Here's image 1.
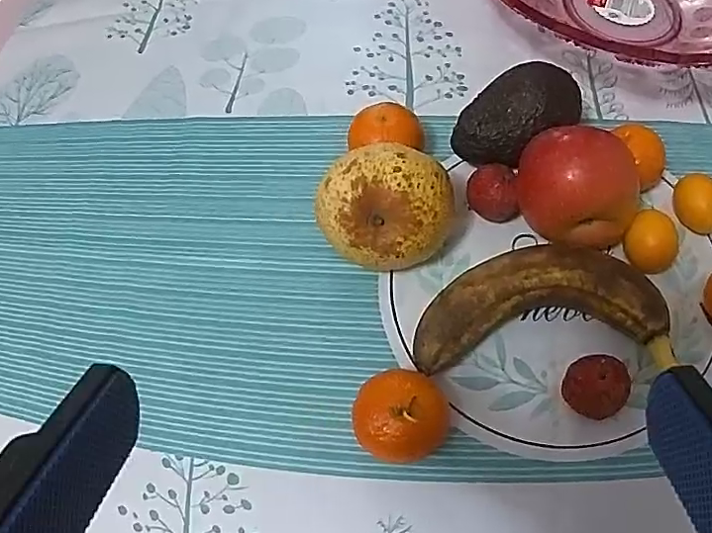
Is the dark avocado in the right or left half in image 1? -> Right.
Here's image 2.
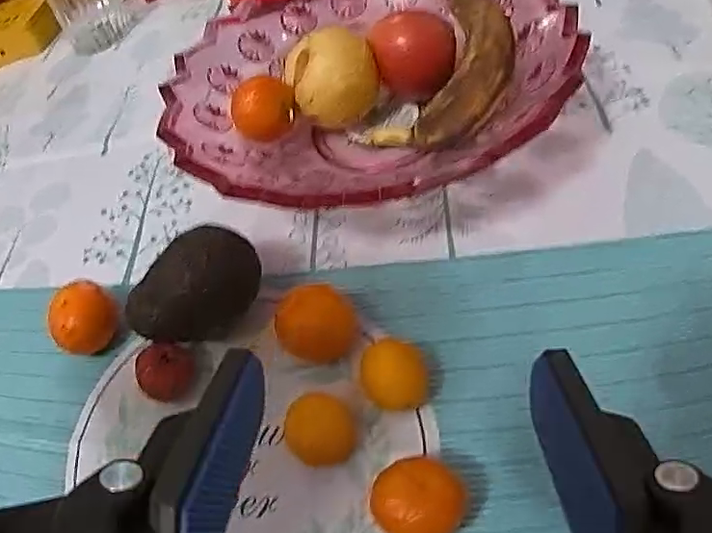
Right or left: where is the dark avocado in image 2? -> Left.
